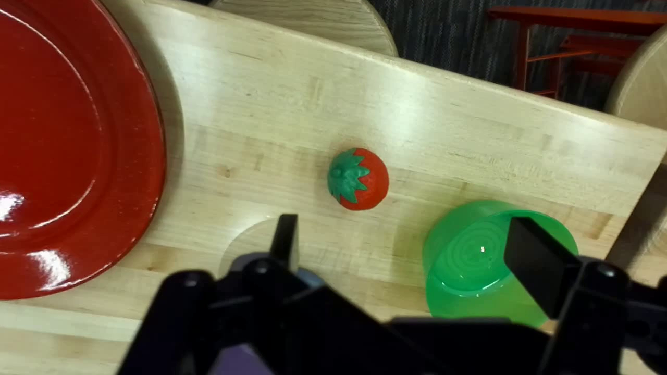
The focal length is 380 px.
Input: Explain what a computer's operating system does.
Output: It manages the computer's hardware and lets other programs run on it.
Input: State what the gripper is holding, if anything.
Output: The gripper doesn't appear to be holding anything.
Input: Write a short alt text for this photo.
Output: Robot gripper above a wooden table with tableware and a toy strawberry
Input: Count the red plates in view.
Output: One red plate
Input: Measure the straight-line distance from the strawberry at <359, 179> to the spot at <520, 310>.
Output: around 19 cm
